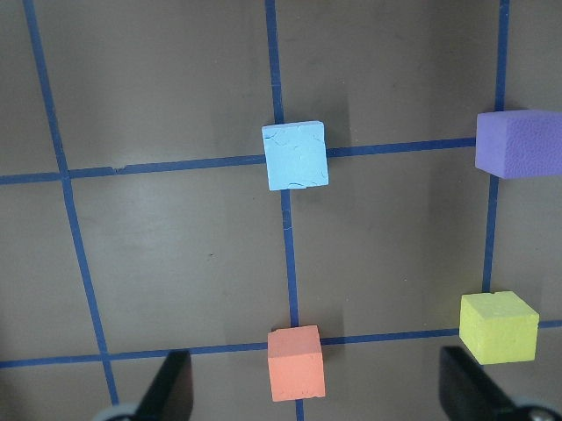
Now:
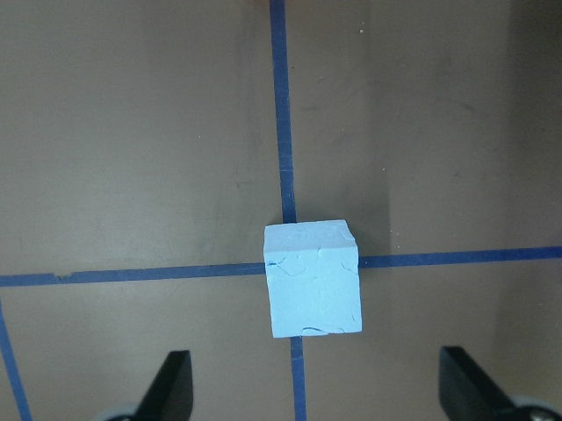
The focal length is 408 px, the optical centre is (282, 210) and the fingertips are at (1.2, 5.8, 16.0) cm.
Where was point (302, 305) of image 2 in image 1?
[288, 167]
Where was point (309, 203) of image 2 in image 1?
[293, 109]
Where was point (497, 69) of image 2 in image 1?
[417, 11]
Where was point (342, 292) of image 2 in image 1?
[314, 156]
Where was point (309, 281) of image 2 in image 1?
[292, 149]
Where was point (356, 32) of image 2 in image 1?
out of view
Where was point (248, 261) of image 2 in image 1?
[251, 154]
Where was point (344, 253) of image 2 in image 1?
[315, 128]
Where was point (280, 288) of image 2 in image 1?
[273, 155]
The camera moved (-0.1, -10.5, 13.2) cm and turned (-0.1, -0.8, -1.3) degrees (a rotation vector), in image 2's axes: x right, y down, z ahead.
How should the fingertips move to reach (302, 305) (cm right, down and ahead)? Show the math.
In image 1: (288, 167)
Lens distortion: small
Without the rotation = (288, 167) rotated by (0.1, 0.8, 1.3) degrees = (295, 166)
Disparity in y = 166 − 305 = -139 px
Pixels from centre = 166 − 210 = -44 px
Depth = (focal length × move down − pixels from centre × move ahead) ÷ disparity = (408 × (-10.5) − (-44) × 13.2) ÷ (-139) = (-4284 − (-580.8)) ÷ (-139) = -3703.2 ÷ (-139) = 26.6 cm
Right of the camera = (x − centre x) × depth ÷ focal length = (302 − 282) × 26.6 ÷ 408 = 1.3 cm
Down from the camera = (y − centre y) × depth ÷ focal length = (305 − 210) × 26.6 ÷ 408 = 6.2 cm
From the fingertips = (right, down, depth) − fingertips = (1.3, 6.2, 26.6) − (1.2, 5.8, 16.0) = (0.1, 0.4, 10.6) cm
If I closed now, would that point be between the fingertips? no
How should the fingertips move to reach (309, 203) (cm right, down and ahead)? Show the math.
In image 1: (293, 109)
Lens distortion: small
Without the rotation = (293, 109) rotated by (0.1, 0.8, 1.3) degrees = (301, 109)
Disparity in y = 109 − 203 = -94 px
Pixels from centre = 109 − 210 = -101 px
Depth = (focal length × move down − pixels from centre × move ahead) ÷ disparity = (408 × (-10.5) − (-101) × 13.2) ÷ (-94) = (-4284 − (-1333.2)) ÷ (-94) = -2950.8 ÷ (-94) = 31.4 cm
Right of the camera = (x − centre x) × depth ÷ focal length = (309 − 282) × 31.4 ÷ 408 = 2.1 cm
Down from the camera = (y − centre y) × depth ÷ focal length = (203 − 210) × 31.4 ÷ 408 = -0.5 cm
From the fingertips = (right, down, depth) − fingertips = (2.1, -0.5, 31.4) − (1.2, 5.8, 16.0) = (0.9, -6.3, 15.4) cm
If I closed now, would that point be between the fingertips? no
